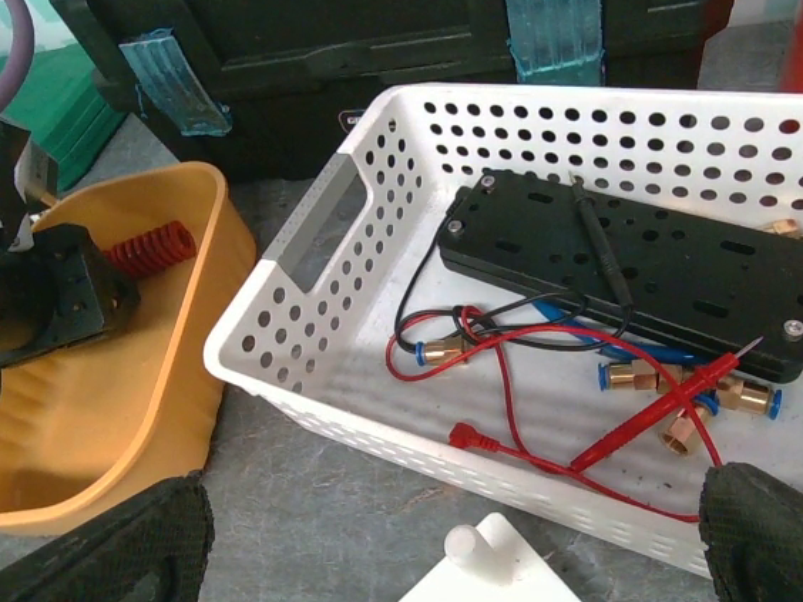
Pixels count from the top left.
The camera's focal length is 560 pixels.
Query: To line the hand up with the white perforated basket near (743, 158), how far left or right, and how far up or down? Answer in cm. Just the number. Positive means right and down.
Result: (15.1, -1.6)
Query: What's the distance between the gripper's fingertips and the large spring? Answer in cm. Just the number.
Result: 37.4
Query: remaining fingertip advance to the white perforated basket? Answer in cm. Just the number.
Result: 21.2
